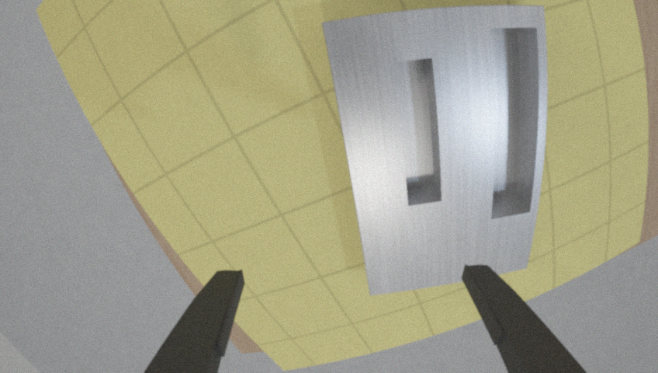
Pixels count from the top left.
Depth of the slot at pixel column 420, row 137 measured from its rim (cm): 1.8
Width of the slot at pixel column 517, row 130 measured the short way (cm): 2.7
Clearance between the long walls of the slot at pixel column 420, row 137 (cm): 1.9
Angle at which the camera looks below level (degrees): 63
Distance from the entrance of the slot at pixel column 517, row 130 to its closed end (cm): 2.2
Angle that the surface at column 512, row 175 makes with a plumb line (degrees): 89
